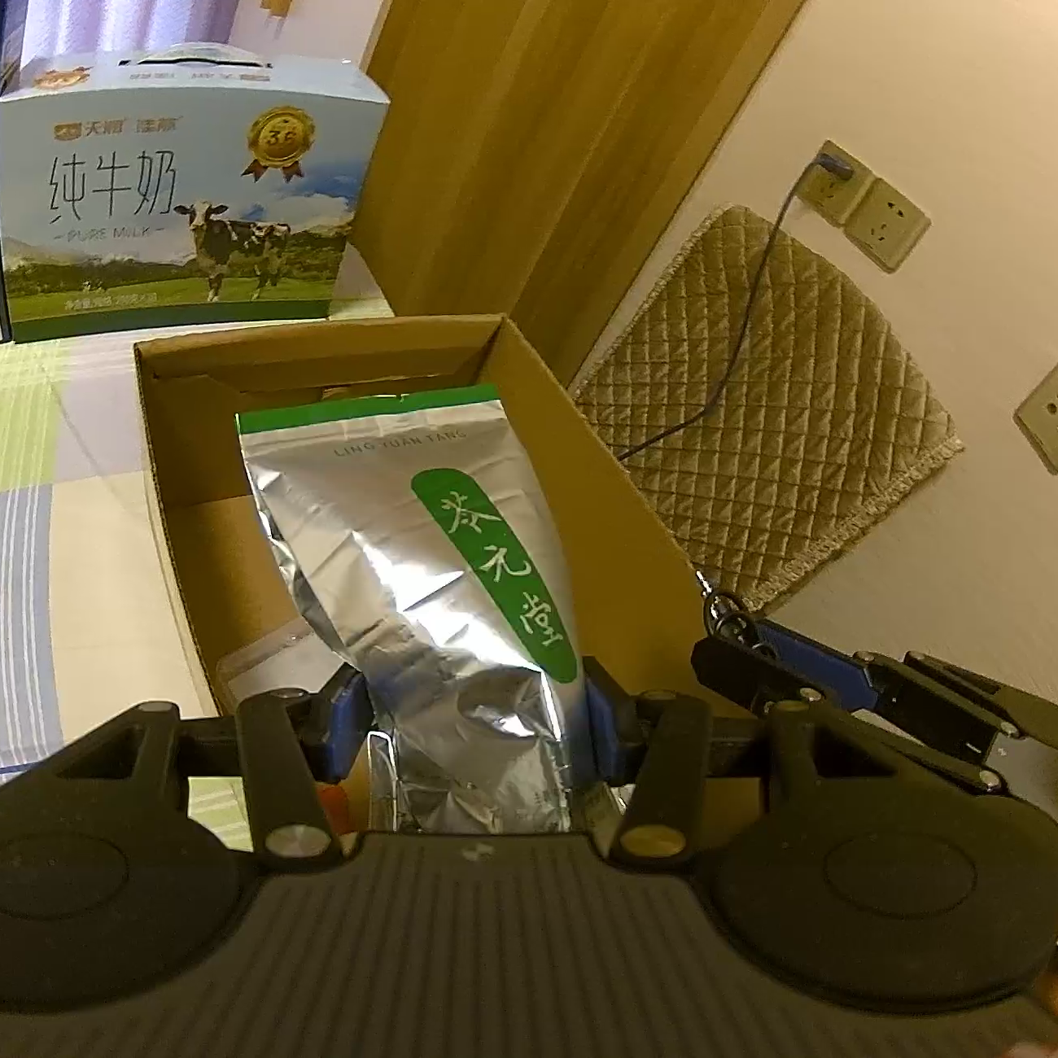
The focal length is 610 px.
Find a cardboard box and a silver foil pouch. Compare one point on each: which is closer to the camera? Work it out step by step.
Cardboard box: at (180, 185), depth ≈ 33.1 cm
Silver foil pouch: at (406, 519), depth ≈ 13.4 cm
Comparison: 13.4 < 33.1
Closer to the camera: silver foil pouch
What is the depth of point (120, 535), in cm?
31.5
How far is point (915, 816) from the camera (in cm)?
5.3
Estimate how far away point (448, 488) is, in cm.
14.3
